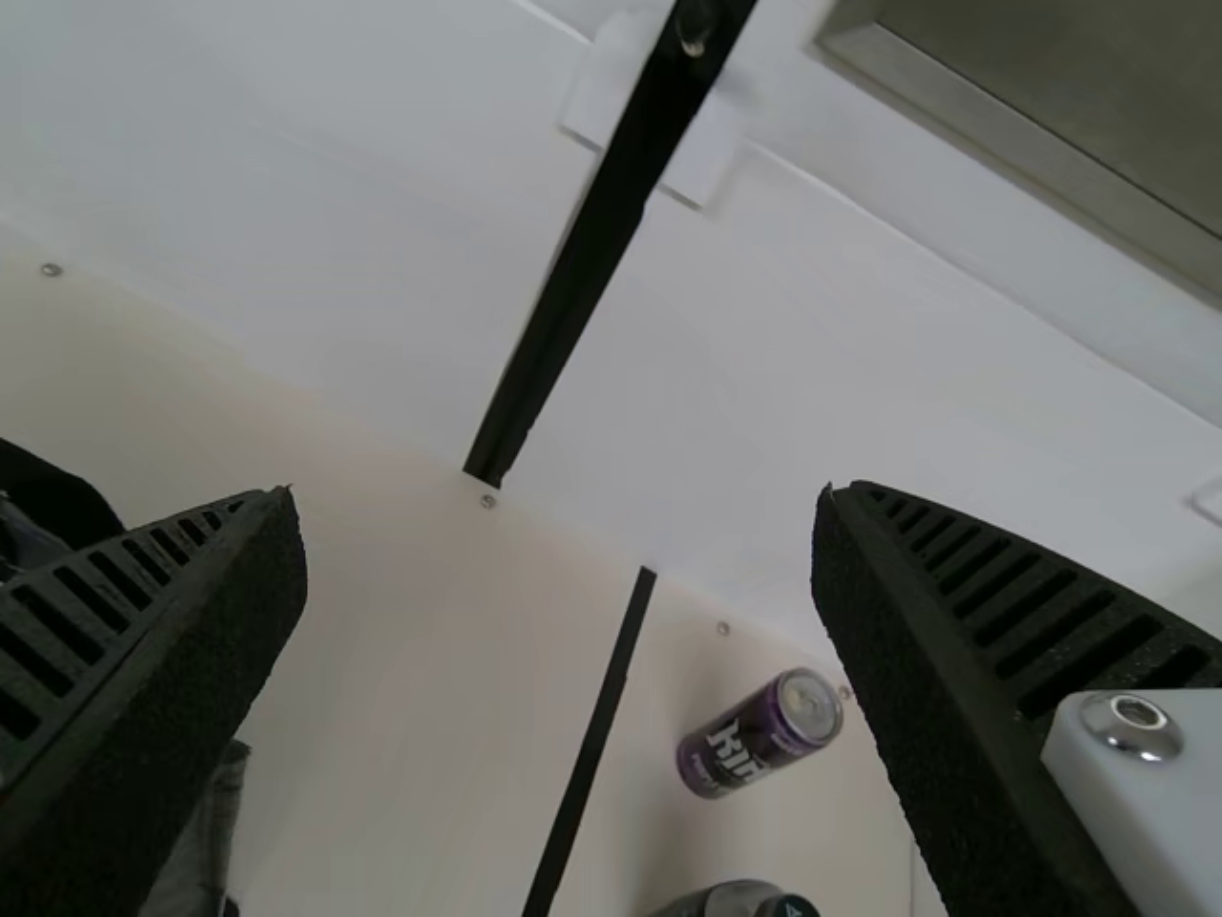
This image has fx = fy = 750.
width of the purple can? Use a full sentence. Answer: The purple can is roughly 0.051 m across.
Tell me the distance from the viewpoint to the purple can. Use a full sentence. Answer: The camera sees the purple can at a depth of 0.518 m.
